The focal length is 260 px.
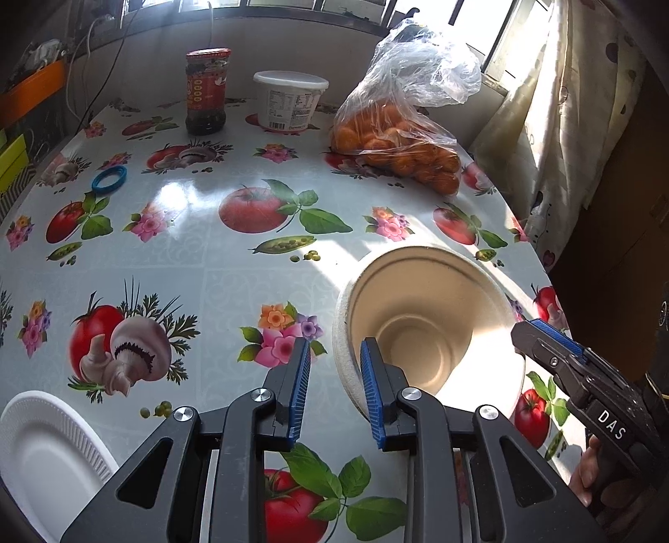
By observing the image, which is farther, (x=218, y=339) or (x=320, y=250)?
(x=320, y=250)

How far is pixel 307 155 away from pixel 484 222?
0.278 m

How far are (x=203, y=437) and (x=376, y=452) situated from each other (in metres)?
0.123

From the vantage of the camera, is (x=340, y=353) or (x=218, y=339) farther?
(x=218, y=339)

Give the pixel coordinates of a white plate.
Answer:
(42, 455)

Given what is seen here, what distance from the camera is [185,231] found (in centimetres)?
20.2

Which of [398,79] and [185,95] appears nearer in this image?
[398,79]

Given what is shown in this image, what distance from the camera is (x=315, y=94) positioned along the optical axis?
30.7 centimetres

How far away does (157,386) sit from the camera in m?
0.129

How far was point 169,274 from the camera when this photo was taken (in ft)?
0.576

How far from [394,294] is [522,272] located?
10.05 inches

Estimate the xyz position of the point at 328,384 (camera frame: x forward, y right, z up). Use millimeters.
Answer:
(161, -3, -69)

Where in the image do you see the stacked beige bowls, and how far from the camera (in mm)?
(431, 322), 178 mm

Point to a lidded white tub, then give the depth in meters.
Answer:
(291, 100), 0.300 meters

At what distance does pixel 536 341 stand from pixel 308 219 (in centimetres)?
21.9

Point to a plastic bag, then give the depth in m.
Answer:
(402, 121), 0.310 m

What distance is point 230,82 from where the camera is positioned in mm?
371

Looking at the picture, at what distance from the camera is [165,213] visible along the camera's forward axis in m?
0.208

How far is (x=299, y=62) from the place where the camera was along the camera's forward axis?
0.366 meters

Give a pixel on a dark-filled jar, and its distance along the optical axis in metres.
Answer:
(208, 90), 0.252 metres

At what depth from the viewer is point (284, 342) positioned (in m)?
0.171

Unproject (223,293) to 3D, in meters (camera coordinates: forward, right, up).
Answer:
(0.179, -0.081, -0.010)

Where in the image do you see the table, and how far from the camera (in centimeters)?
[234, 276], 19.0 centimeters
